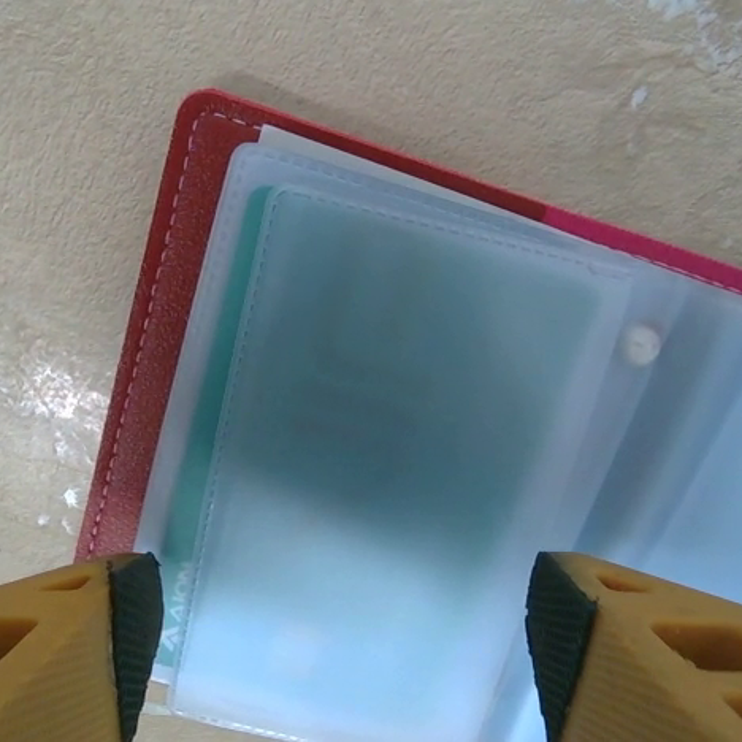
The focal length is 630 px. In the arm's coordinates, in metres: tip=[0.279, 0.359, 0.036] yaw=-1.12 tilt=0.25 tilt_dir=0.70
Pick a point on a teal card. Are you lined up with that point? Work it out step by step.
Teal card: pixel (390, 458)
Going straight down, the gripper lands at: (346, 553)
Gap right in the picture ≈ 0.007 m
Gap up in the picture ≈ 0.017 m
Picture right, in the arm's axes = (cos(yaw), sin(yaw)) = (cos(-1.12), sin(-1.12)) = (0.436, -0.900)
Picture up, in the arm's axes = (-sin(yaw), cos(yaw)) = (0.900, 0.436)
Move = gap right × picture right + gap up × picture up = 0.007 × (0.436, -0.900) + 0.017 × (0.900, 0.436) = (0.018, 0.001) m
Target = tip + move = (0.279, 0.359) + (0.018, 0.001) = (0.297, 0.360) m
Distance to move = √(0.018² + 0.001²) = 0.018 m
Lined up (within 0.02 m)? 0.018 < 0.02, so yes
